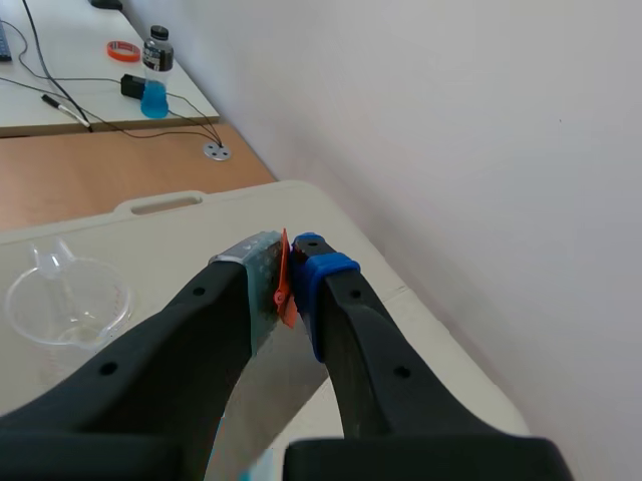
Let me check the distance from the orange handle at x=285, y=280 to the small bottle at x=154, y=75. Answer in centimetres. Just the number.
102
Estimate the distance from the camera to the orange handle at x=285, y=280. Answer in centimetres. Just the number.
13
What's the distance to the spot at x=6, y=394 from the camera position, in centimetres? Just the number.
35
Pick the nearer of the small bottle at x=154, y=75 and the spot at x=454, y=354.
spot at x=454, y=354
